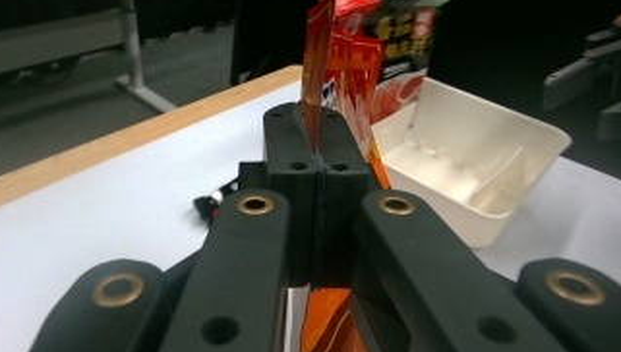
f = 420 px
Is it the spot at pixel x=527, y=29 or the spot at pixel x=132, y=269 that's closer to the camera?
In the comparison between the spot at pixel x=527, y=29 and the spot at pixel x=132, y=269, the closer to the camera is the spot at pixel x=132, y=269.
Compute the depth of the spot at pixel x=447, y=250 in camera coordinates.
Relative to the camera, the spot at pixel x=447, y=250 sits at a depth of 2.6 in.
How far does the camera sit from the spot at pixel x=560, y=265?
The photo places the spot at pixel x=560, y=265 at a depth of 2.6 in.
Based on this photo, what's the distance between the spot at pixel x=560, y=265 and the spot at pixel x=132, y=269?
The vector from the spot at pixel x=560, y=265 to the spot at pixel x=132, y=269 has a length of 2.5 in.
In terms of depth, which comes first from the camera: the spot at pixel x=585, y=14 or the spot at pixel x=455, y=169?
Between the spot at pixel x=585, y=14 and the spot at pixel x=455, y=169, the one more in the foreground is the spot at pixel x=455, y=169.
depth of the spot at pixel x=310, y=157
The spot at pixel x=310, y=157 sits 3.6 in from the camera.
